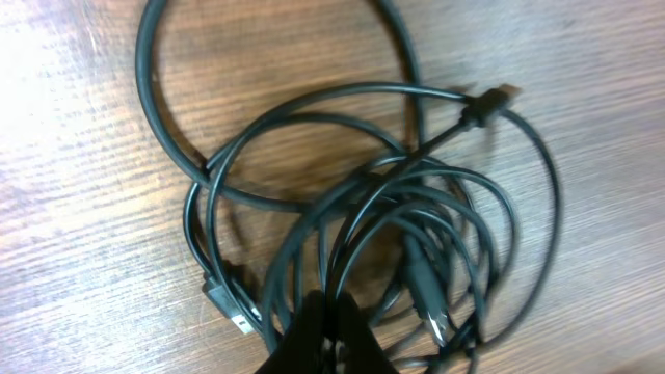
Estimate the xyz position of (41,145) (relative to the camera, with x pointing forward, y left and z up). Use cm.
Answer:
(9.4, 8.2, 1.2)

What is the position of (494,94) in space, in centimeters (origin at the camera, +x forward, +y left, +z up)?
(11.6, -5.6, 3.3)

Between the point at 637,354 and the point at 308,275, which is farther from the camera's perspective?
the point at 637,354

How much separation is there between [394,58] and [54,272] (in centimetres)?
13.3

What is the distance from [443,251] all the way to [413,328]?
0.053m

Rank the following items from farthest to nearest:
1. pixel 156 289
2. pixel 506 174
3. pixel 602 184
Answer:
pixel 602 184 → pixel 506 174 → pixel 156 289

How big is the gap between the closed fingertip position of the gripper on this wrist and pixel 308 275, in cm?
4.3

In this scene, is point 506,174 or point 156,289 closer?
point 156,289

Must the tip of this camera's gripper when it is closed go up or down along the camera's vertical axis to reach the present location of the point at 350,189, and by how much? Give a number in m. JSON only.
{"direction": "up", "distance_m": 0.033}

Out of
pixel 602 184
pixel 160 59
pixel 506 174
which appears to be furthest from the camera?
pixel 602 184

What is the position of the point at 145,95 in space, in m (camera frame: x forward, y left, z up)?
(0.093, 0.052, 0.026)

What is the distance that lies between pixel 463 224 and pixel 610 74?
0.088 m

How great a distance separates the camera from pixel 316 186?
0.404ft

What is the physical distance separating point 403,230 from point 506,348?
0.138 meters

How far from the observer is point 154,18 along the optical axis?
0.287 ft

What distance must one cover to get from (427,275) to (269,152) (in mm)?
79

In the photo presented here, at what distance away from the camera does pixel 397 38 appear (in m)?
0.109

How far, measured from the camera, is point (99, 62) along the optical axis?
89mm

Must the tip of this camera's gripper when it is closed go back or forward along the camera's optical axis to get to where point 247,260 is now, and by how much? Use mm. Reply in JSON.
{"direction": "forward", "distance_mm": 33}

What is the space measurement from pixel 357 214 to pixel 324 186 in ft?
0.077

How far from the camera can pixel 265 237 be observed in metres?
0.127

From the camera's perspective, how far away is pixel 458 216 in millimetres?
148

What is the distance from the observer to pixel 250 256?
0.420 feet

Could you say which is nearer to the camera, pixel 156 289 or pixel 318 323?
pixel 318 323

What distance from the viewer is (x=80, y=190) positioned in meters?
0.102

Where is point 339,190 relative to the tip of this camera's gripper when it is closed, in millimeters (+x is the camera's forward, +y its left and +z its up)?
(23, -3, 33)

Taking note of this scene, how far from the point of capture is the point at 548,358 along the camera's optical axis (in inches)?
9.09
